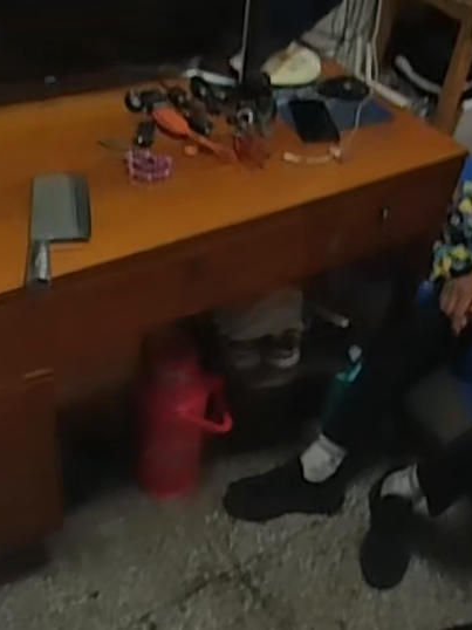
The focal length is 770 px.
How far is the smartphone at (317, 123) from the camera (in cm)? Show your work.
Opposite edges: (288, 102), (339, 142)
True span across the line of sight ≈ 12.7 cm
Span in the image = √((339 - 288)² + (142 - 102)²) = 65 px
Depth = focal length · true span / span in the image = 770 · 12.7 / 65 = 150.4 cm
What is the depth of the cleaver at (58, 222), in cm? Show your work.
Opposite edges: (52, 173), (45, 284)
True span across the line of sight ≈ 16.9 cm
Span in the image = √((52 - 45)² + (284 - 173)²) = 111 px
Depth = focal length · true span / span in the image = 770 · 16.9 / 111 = 117.2 cm
